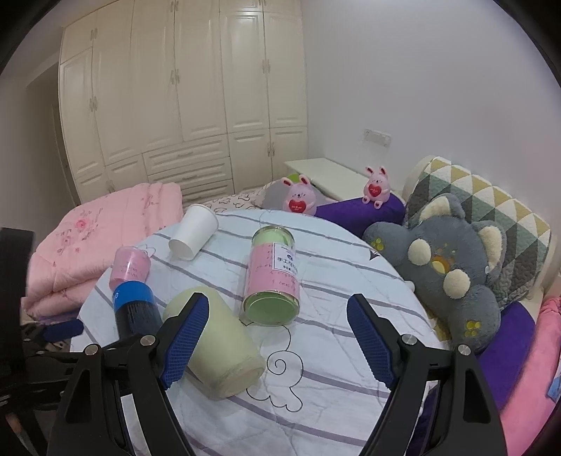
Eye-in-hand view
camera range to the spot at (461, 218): 52 cm
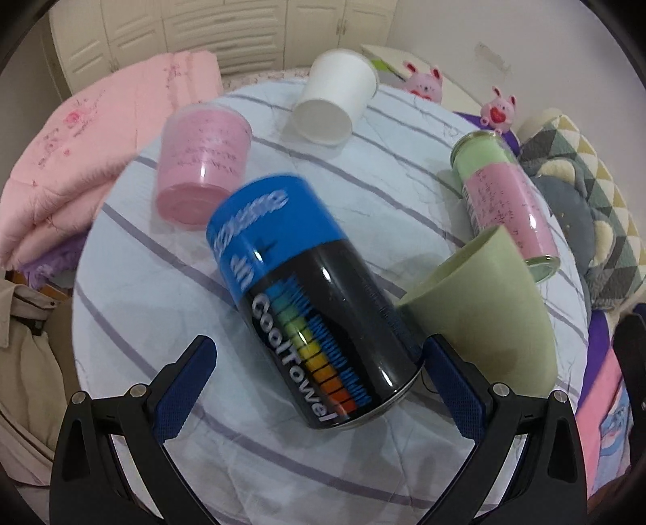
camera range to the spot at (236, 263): 10 cm
